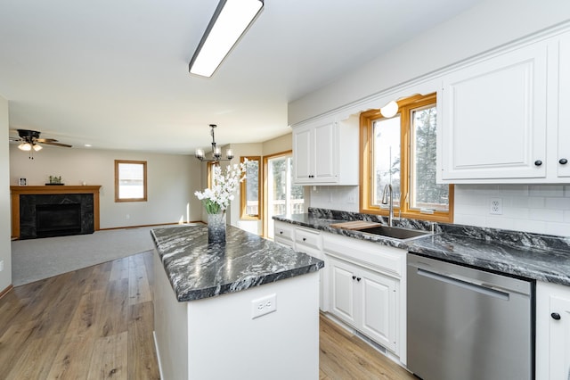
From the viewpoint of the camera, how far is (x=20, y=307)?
293 cm

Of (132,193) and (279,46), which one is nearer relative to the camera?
(279,46)

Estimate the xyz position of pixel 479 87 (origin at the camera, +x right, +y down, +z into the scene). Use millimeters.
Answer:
(1248, -654, 1681)

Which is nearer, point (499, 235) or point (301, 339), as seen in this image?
point (301, 339)

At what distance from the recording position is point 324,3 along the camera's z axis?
164 centimetres

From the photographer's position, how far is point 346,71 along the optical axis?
262 centimetres

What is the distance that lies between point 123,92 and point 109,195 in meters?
5.87

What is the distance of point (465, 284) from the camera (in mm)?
1489

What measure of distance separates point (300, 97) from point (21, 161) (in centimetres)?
774

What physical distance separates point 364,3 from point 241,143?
5.36m

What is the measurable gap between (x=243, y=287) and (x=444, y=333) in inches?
52.8

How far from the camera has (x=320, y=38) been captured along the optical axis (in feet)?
6.70

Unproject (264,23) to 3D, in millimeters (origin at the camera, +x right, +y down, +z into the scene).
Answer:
(-141, -1172, 1849)

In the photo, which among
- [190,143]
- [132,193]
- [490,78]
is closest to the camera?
[490,78]

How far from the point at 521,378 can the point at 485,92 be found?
5.22ft

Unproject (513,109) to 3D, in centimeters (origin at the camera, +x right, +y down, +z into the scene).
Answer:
(134, -47, 154)

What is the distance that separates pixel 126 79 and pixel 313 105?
206 centimetres

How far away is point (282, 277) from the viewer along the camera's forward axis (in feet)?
3.89

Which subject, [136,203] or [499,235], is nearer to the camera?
[499,235]

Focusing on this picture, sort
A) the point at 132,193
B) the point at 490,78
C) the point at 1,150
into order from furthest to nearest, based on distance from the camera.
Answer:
1. the point at 132,193
2. the point at 1,150
3. the point at 490,78

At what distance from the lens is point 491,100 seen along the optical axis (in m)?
1.63

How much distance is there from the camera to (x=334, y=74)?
8.80 feet

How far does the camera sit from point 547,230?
1629 millimetres
